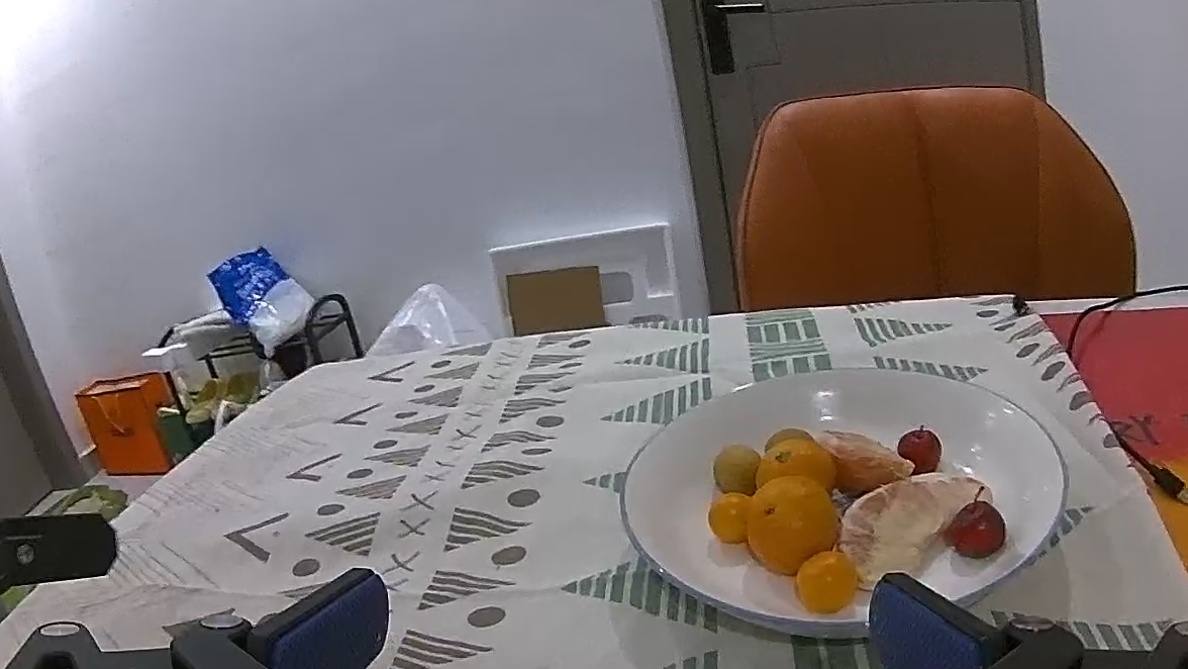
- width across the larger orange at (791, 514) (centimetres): 4.0
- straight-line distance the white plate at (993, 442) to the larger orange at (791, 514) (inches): 4.9
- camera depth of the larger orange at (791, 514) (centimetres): 30.9
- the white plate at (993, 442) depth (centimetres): 34.6
